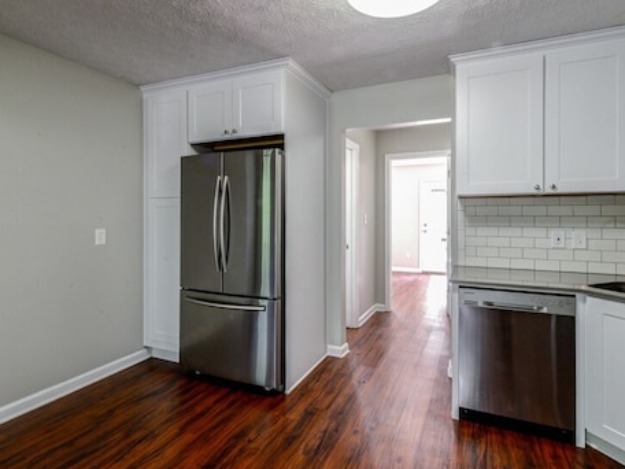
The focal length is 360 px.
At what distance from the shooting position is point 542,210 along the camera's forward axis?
2.58 meters

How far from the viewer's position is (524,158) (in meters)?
2.36

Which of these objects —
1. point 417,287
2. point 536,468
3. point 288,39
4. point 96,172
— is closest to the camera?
point 536,468

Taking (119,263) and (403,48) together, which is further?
(119,263)

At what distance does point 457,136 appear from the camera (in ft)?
8.31

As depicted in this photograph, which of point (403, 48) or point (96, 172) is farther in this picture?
point (96, 172)

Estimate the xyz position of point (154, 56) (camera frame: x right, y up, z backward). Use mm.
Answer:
(-1141, 1279, -2544)

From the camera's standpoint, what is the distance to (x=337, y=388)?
281 cm

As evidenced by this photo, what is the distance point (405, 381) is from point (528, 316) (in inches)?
46.3

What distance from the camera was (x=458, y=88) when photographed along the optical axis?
251 centimetres

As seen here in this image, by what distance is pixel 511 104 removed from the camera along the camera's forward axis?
2.37 metres

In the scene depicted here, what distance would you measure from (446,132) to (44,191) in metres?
4.00

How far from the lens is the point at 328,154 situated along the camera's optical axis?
3.34m

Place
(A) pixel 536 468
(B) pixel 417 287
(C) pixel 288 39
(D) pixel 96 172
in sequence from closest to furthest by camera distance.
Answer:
(A) pixel 536 468 < (C) pixel 288 39 < (D) pixel 96 172 < (B) pixel 417 287

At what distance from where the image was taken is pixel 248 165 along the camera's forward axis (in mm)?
2607

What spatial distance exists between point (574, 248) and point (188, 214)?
9.21ft

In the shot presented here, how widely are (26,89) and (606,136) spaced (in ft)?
12.1

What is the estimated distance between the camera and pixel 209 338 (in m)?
2.84

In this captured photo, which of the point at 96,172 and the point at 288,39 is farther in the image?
the point at 96,172

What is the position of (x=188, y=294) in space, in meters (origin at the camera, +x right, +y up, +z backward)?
(-1.00, -0.47, -2.92)

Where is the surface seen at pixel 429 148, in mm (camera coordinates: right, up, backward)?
(1419, 1049, -4384)

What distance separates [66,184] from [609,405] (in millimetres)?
3661

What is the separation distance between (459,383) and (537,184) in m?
1.37
